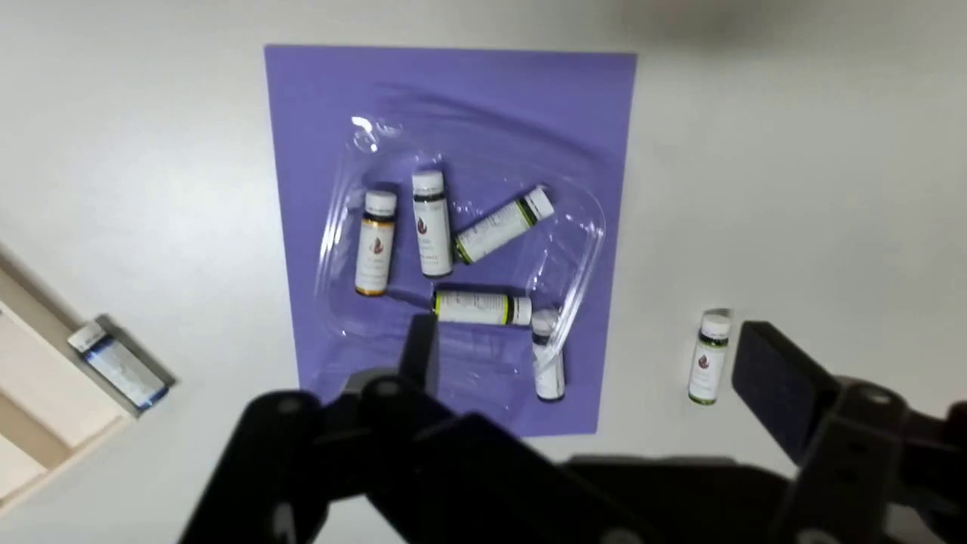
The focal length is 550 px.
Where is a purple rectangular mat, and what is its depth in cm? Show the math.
Position in the image: (454, 67)
Edge pixels: (283, 237), (616, 246)
Size in the image = √((616 - 283)² + (246 - 237)²) = 333 px
True size ≈ 26.0 cm
Depth = focal length × true size / size in the image = 550 × 26.0 / 333 = 42.9 cm
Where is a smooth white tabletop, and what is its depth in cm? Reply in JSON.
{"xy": [792, 189], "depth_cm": 44.5}
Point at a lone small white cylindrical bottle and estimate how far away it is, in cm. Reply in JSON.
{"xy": [709, 358], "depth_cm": 46.6}
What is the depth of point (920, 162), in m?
0.449
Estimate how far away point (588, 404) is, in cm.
49.5
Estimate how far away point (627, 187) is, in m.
0.432
